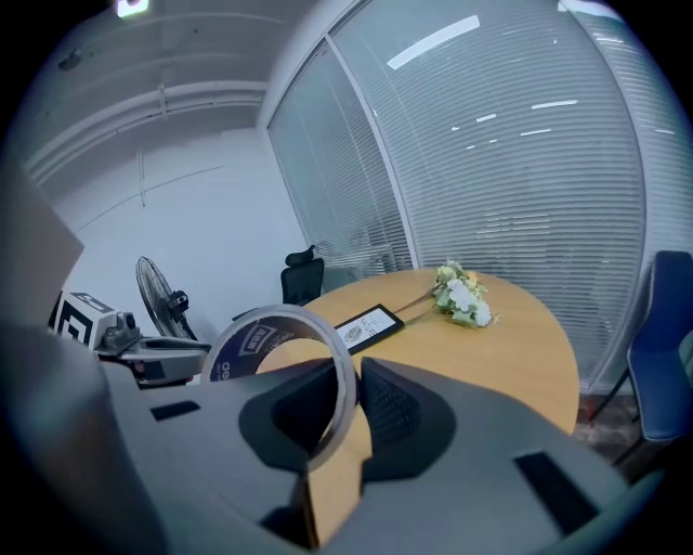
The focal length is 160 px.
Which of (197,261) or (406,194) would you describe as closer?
(406,194)

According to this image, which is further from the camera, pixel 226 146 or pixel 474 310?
pixel 226 146

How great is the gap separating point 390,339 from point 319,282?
0.975 metres

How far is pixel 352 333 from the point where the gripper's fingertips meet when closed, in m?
0.395

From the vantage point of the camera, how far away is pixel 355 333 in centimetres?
48.1

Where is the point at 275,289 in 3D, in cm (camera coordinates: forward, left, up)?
(155.5, 74.4, -10.9)

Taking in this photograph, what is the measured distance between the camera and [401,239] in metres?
0.873

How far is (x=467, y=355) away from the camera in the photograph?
286mm

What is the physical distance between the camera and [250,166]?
1331 millimetres

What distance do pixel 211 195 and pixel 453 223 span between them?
1935 mm

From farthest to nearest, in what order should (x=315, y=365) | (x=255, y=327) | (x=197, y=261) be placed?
(x=197, y=261) > (x=255, y=327) > (x=315, y=365)

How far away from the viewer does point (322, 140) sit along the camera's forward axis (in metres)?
0.916

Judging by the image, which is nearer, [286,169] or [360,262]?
[360,262]

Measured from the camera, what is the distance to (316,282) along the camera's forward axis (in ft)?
4.394

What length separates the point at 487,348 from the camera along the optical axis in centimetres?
27.4

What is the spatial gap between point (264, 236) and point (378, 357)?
153.2cm

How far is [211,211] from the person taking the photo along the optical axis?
1201 millimetres

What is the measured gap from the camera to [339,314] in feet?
2.124

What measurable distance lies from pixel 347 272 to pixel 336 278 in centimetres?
19.9

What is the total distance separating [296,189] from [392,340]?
1502 millimetres

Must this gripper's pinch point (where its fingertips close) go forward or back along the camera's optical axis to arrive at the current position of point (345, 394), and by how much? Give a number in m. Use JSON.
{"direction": "back", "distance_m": 0.021}

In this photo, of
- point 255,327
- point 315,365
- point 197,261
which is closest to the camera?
point 315,365

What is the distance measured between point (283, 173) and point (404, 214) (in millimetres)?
1340

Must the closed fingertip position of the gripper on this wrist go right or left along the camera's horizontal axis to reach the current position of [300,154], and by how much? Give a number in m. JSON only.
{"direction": "left", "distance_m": 0.394}

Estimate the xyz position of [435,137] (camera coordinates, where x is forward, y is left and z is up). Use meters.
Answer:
(0.504, -0.357, 0.589)

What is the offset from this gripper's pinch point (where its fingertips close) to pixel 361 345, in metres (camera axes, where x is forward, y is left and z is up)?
(0.312, -0.037, -0.124)

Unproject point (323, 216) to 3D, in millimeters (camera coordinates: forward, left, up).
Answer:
(1265, 214, 509)
